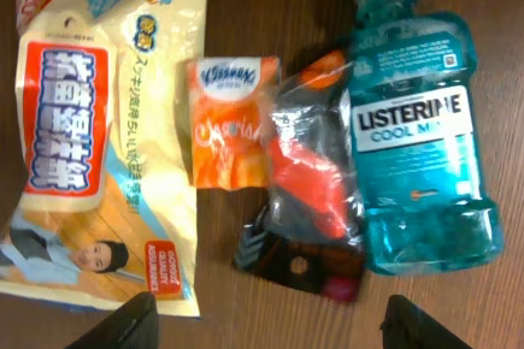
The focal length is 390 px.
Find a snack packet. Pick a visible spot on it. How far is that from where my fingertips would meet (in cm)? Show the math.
Where the fingertips would meet: at (267, 314), depth ≈ 9.5 cm
Snack packet: at (233, 82), depth ≈ 22.0 cm
Forward = object depth - fingertip depth = 22.0 - 9.5 = 12.5 cm
Right of the fingertips ≈ -2.0 cm
Down from the fingertips ≈ -8.4 cm
Straight-line distance = sqrt(forward^2 + right^2 + down^2) = sqrt(12.5^2 + (-2.0)^2 + (-8.4)^2) = 15.2 cm
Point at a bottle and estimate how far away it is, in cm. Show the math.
Position in the image: (431, 228)
Opposite edges: (352, 120), (472, 103)
Size in pixels = sqrt((472 - 352)^2 + (120 - 103)^2) = 121 px
Physical size ≈ 5.8 cm
Distance from the camera = focal length * physical size / size in pixels = 390 * 5.8 / 121 = 18.7 cm
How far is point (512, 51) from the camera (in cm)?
22.2
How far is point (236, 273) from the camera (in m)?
0.262
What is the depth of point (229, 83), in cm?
22.0
